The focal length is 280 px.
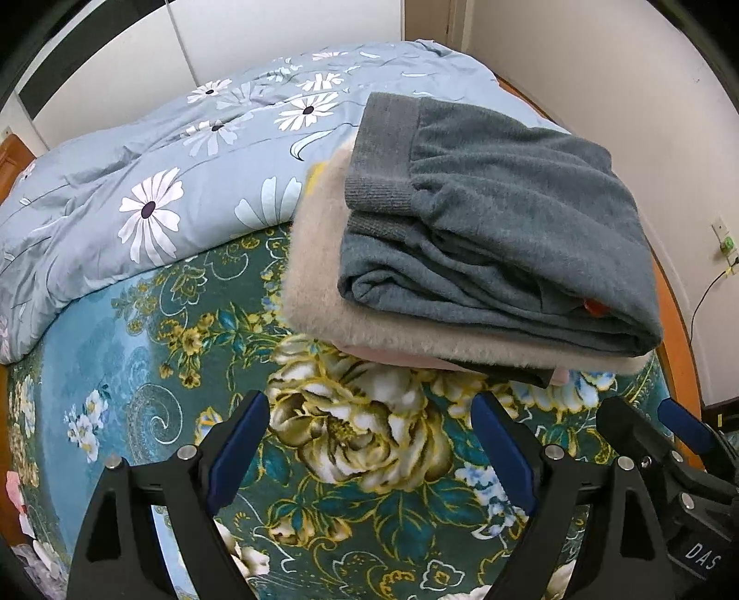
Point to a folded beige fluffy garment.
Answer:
(324, 296)

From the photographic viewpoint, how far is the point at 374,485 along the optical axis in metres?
0.29

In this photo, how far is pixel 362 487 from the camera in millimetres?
290

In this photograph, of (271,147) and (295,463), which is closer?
(295,463)

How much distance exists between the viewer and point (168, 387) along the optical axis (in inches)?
13.62

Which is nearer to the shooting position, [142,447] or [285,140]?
[142,447]

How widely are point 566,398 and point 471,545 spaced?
0.23 metres

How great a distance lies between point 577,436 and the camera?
0.962ft

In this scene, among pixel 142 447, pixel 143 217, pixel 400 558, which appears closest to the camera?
pixel 400 558

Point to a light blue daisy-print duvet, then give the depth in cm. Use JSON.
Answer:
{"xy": [162, 185], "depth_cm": 42.0}

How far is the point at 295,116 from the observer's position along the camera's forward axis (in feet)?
1.49

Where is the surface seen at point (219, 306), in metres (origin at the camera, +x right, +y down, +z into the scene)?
(-0.223, -0.015, 0.390)

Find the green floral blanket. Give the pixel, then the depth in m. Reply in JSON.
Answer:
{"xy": [139, 333], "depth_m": 0.380}

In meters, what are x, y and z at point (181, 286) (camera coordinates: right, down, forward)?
(-0.314, -0.051, 0.407)

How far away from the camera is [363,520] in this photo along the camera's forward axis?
0.28m

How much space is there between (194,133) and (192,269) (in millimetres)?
407

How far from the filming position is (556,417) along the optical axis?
307mm

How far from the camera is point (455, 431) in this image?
31.3 cm

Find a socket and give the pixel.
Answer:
(720, 226)

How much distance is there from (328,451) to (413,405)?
0.375 ft

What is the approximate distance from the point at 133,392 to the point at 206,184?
382mm

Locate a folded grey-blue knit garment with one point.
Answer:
(499, 240)
